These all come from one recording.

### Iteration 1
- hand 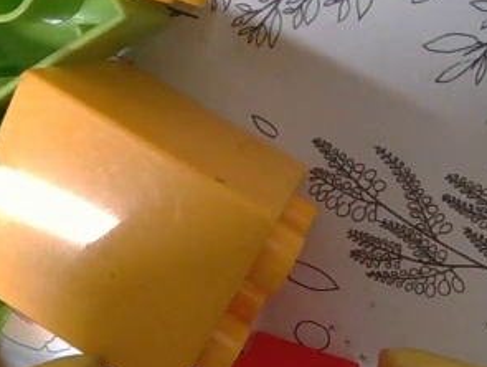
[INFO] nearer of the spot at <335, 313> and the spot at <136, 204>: spot at <136, 204>
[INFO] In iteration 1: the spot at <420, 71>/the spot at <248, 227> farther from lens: spot at <420, 71>
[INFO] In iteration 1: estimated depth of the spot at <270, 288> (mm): 91

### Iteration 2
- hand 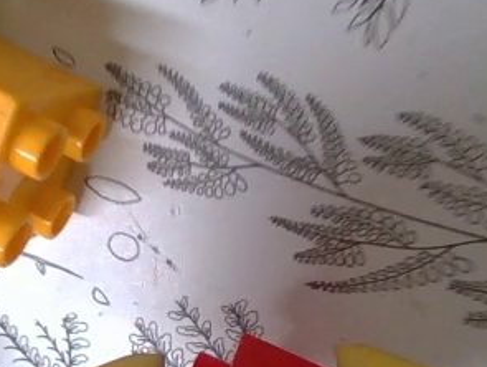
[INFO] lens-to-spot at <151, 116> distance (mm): 120
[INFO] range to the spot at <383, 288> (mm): 119
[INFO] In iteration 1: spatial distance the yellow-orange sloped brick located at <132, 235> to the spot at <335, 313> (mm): 45
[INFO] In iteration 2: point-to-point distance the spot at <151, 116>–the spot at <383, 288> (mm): 53
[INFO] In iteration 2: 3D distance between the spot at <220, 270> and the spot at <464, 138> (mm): 51
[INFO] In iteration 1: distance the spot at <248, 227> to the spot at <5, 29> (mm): 54
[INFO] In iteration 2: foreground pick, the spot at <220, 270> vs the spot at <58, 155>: spot at <58, 155>
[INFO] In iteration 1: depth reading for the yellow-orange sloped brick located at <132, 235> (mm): 85
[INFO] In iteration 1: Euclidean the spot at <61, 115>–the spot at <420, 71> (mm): 56
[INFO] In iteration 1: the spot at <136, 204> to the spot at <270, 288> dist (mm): 23
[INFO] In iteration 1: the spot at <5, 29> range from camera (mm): 103
